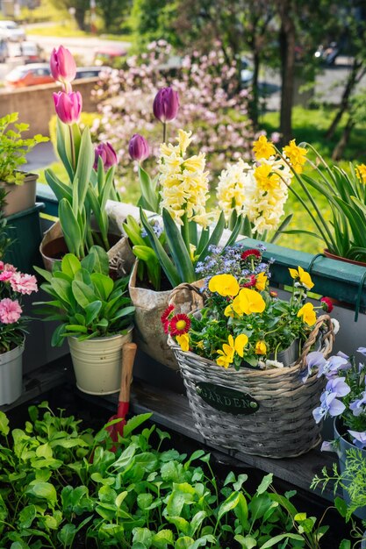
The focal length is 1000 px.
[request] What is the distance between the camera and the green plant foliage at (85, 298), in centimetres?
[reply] approximately 192.0 cm
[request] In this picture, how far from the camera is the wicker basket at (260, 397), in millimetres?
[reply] approximately 1673 mm
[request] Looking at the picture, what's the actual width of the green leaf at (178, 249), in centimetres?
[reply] approximately 3.0 cm
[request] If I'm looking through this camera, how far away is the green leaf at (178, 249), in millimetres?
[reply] approximately 1872 mm
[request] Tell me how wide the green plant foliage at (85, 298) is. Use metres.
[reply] approximately 0.205 m
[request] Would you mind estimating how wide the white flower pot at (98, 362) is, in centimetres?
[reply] approximately 10.8 cm
